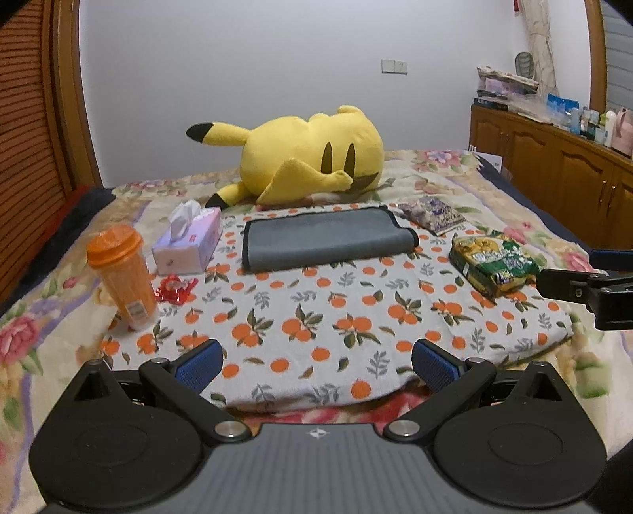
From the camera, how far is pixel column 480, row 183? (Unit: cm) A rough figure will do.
It's roughly 88 cm from the lens.

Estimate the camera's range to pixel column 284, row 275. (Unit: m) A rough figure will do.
It's about 0.46 m away.

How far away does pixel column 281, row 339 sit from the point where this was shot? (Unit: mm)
I'd say 354 mm.

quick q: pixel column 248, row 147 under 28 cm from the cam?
nope

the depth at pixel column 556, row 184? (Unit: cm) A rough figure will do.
It's roughly 107 cm from the lens.

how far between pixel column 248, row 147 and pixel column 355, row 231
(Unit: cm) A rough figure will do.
Estimated: 37 cm.

